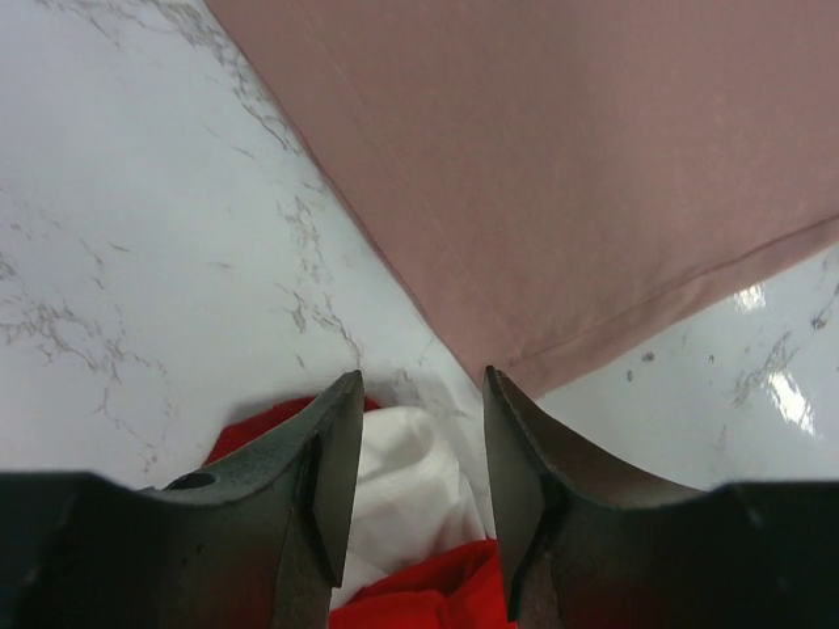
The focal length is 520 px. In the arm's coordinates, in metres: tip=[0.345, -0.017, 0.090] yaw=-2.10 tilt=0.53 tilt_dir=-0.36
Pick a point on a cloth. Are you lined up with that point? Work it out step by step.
Cloth: at (569, 171)
Going straight down, the gripper lands at: (440, 296)
Offset right in the image ≈ 0.049 m
Offset up in the image ≈ 0.052 m
Image right, in the arm's axes = (cos(yaw), sin(yaw)) = (cos(-2.10), sin(-2.10)) = (-0.505, -0.863)
Image up, in the arm's axes = (-sin(yaw), cos(yaw)) = (0.863, -0.505)
Move = offset right * image right + offset up * image up = 0.049 * (-0.505, -0.863) + 0.052 * (0.863, -0.505) = (0.020, -0.069) m
Goal = tip + move = (0.345, -0.017) + (0.020, -0.069) = (0.365, -0.086) m
Distance to move = sqrt(0.020^2 + (-0.069)^2) = 0.072 m
Lined up (within 0.02 m)? 0.072 >= 0.02, so no
